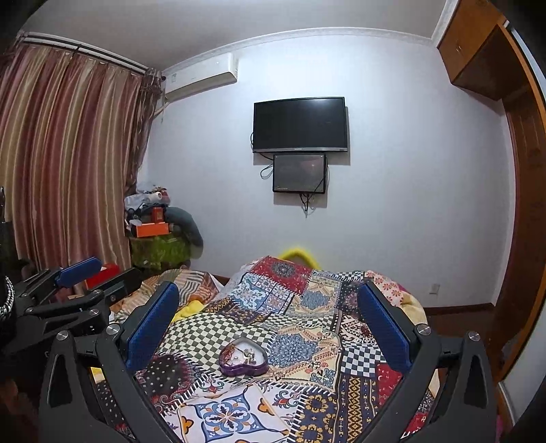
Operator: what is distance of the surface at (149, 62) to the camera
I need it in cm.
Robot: 156.1 cm
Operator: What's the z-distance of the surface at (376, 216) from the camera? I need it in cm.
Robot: 138.8 cm
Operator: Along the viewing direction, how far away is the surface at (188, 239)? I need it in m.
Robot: 1.855 m
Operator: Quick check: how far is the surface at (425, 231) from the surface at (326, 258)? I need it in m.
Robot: 0.827 m
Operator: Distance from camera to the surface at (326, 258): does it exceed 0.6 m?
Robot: yes
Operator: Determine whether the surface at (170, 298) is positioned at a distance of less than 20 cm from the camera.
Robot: yes
